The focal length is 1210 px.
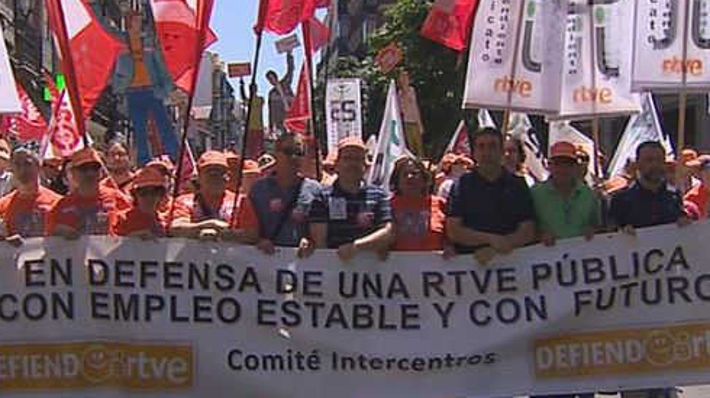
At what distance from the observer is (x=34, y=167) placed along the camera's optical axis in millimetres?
8312

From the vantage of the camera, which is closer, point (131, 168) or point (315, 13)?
point (315, 13)

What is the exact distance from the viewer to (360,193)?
7735mm

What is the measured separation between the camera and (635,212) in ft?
25.6

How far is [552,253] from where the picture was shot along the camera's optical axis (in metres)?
7.65

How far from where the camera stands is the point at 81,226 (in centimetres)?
755

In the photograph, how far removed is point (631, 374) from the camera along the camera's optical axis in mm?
7577

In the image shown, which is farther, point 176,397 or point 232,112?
point 232,112

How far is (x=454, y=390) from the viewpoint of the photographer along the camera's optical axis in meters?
7.53

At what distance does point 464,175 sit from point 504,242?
0.53 metres

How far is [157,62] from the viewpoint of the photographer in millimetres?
11234

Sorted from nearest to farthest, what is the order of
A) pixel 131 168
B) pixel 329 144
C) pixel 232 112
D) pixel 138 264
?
pixel 138 264 → pixel 131 168 → pixel 329 144 → pixel 232 112

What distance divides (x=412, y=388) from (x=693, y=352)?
1766 mm

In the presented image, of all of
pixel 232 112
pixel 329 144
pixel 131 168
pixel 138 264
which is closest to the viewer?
pixel 138 264

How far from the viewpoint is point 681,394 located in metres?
9.35

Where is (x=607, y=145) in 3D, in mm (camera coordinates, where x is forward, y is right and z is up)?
(30893, 6396, 1356)

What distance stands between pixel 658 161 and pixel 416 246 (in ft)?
5.35

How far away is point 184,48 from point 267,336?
1.83 m

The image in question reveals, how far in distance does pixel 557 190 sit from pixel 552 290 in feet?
2.35

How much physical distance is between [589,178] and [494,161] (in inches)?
143

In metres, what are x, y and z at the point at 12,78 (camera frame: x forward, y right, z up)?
(7.28, -2.07, 0.73)

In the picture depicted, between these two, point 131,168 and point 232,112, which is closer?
point 131,168

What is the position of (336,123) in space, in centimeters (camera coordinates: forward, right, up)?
(1797, -27, 112)
